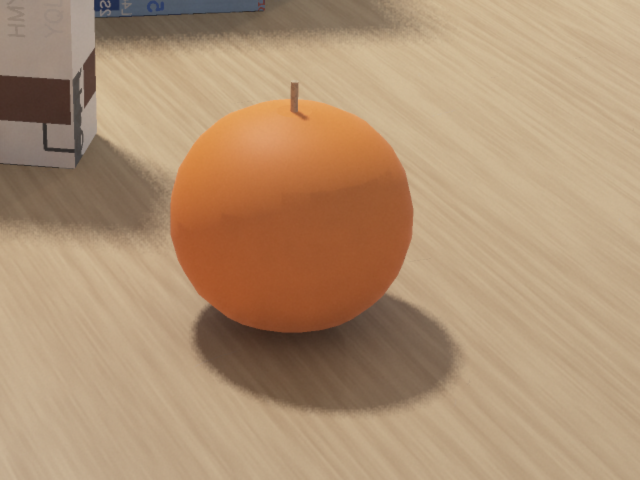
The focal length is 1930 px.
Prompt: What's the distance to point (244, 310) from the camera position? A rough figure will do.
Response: approximately 24 in

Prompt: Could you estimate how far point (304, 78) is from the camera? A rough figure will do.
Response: approximately 34 in

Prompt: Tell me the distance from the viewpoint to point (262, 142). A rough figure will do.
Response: approximately 24 in

